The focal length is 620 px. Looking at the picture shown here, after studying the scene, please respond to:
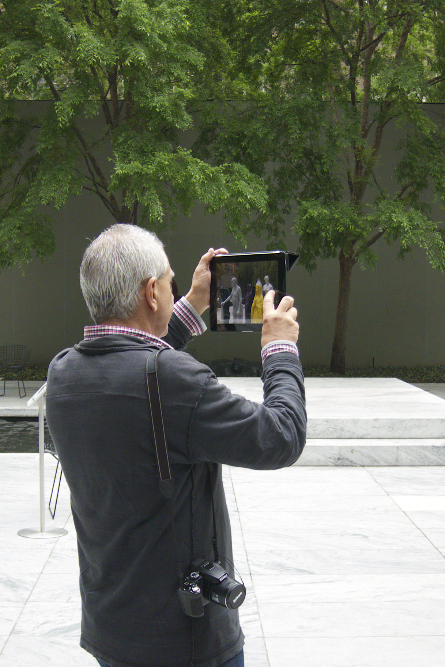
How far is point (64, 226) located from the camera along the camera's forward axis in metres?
16.9

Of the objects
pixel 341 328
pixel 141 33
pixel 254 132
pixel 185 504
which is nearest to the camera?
pixel 185 504

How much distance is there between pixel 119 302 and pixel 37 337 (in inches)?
640

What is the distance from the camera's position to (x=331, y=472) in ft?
22.2

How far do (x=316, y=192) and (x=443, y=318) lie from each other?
6463mm

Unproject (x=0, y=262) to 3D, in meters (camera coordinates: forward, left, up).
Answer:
(11.49, 4.10, 1.32)

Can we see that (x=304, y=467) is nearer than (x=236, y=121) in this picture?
Yes

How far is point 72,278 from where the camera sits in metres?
17.0

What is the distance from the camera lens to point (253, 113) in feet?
42.1

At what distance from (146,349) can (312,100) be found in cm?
1176

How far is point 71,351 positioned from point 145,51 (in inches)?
377

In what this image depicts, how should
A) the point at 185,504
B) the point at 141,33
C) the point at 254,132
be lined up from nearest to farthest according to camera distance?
1. the point at 185,504
2. the point at 141,33
3. the point at 254,132

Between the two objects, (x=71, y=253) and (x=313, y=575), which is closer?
(x=313, y=575)

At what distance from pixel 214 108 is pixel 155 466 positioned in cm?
1214

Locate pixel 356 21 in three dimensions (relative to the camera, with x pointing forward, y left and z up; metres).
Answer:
(12.20, -2.63, 6.14)

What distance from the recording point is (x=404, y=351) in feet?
57.2

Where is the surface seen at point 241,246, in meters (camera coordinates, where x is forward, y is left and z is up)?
(16.58, -0.52, 2.31)

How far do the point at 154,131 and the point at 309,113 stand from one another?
128 inches

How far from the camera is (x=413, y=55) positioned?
12766 millimetres

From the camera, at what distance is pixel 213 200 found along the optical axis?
1067cm

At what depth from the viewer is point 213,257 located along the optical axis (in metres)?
2.13

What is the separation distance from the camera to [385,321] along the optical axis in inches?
686

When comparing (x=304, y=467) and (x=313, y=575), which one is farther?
(x=304, y=467)
